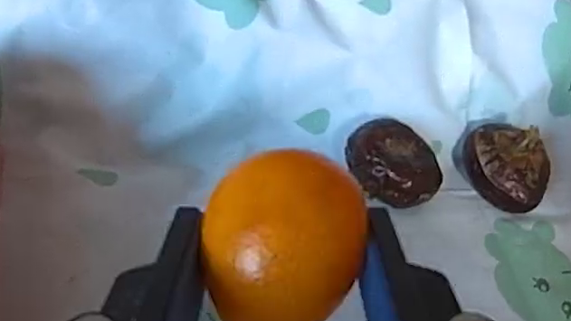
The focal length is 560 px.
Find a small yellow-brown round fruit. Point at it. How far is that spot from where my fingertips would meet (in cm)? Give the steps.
Where the fingertips would meet: pixel (279, 229), depth ≈ 13.1 cm
Small yellow-brown round fruit: pixel (284, 223), depth ≈ 10.2 cm
Forward = object depth - fingertip depth = 10.2 - 13.1 = -2.9 cm
Right of the fingertips ≈ 0.1 cm
Down from the fingertips ≈ -0.9 cm
Distance = √(forward² + right² + down²) = √((-2.9)² + 0.1² + (-0.9)²) = 3.0 cm
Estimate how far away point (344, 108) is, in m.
0.222
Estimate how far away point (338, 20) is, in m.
0.220
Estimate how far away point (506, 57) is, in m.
0.242
